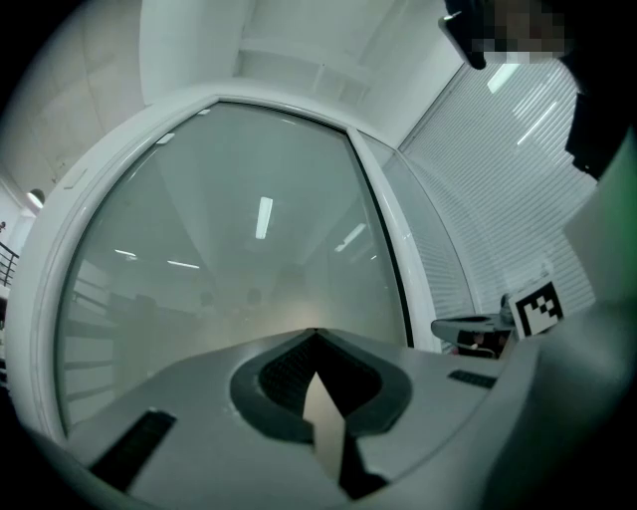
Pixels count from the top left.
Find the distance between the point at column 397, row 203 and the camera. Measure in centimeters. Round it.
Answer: approx. 51 centimeters
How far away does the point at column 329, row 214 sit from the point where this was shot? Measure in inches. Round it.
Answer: approx. 18 inches
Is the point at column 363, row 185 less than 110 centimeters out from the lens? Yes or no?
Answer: yes
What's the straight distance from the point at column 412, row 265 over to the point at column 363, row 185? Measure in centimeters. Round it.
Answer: approx. 39 centimeters
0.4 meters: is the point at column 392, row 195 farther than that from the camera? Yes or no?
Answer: yes
